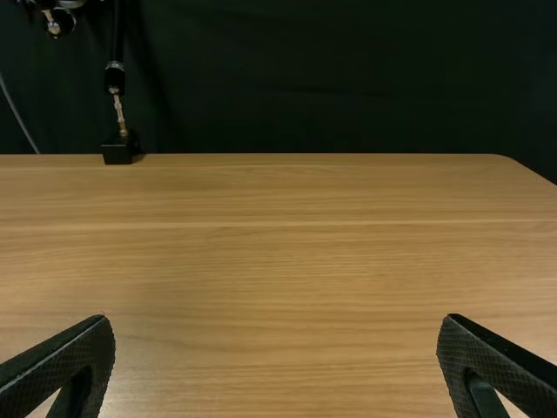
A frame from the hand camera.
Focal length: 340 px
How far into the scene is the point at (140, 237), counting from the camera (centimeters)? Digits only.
39.4

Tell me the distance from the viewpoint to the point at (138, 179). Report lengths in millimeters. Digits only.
520

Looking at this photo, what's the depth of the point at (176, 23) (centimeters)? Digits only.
60.6

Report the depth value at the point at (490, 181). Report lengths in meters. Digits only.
0.531

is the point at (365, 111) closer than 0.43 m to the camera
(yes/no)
No.

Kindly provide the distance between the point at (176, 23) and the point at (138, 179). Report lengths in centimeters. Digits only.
30.6

